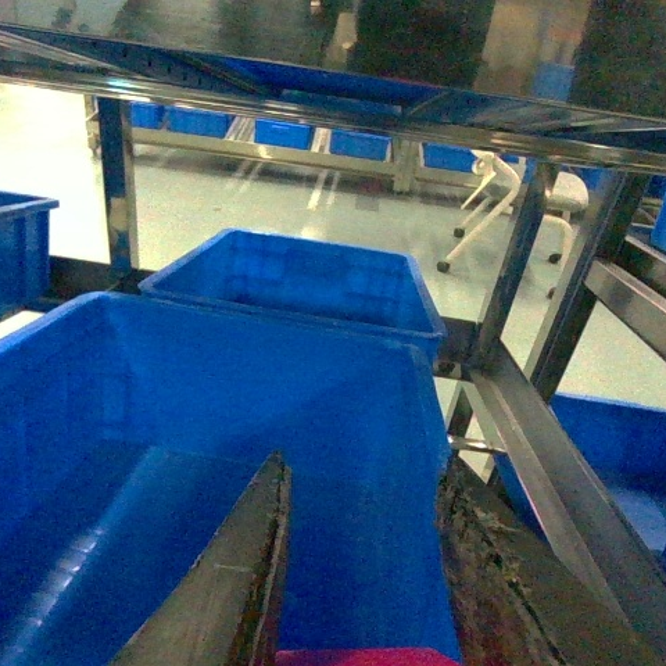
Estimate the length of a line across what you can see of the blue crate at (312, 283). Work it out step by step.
Physical span ≈ 34.2 cm
Edge pixels: (187, 255), (436, 311)
Span in pixels = √((436 - 187)² + (311 - 255)²) = 255 px
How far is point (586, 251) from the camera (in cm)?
85.1
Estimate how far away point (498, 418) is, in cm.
84.0
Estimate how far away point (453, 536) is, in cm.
9.1
